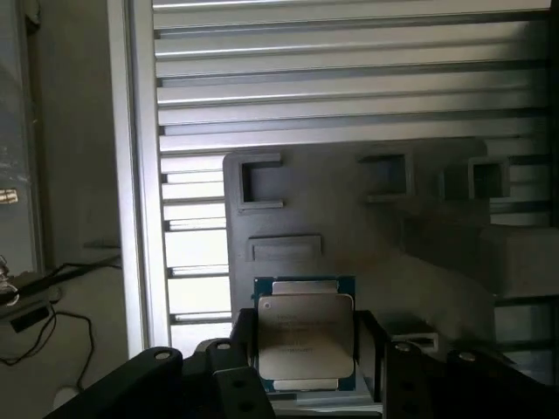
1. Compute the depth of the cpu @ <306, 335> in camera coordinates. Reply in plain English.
The cpu @ <306, 335> sits about 13.7 centimeters away.
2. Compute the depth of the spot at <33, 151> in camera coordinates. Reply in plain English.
The spot at <33, 151> sits about 101.4 centimeters away.
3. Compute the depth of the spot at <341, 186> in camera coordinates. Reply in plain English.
The spot at <341, 186> sits about 27.6 centimeters away.
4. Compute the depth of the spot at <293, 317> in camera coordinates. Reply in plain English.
The spot at <293, 317> sits about 13.8 centimeters away.
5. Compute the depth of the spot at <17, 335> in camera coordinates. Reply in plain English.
The spot at <17, 335> sits about 112.8 centimeters away.
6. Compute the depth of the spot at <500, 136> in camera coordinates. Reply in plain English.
The spot at <500, 136> sits about 28.2 centimeters away.
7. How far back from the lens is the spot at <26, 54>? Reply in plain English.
Roughly 102.2 centimeters.
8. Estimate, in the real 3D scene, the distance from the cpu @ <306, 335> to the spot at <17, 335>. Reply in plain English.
The distance is about 137.3 centimeters.
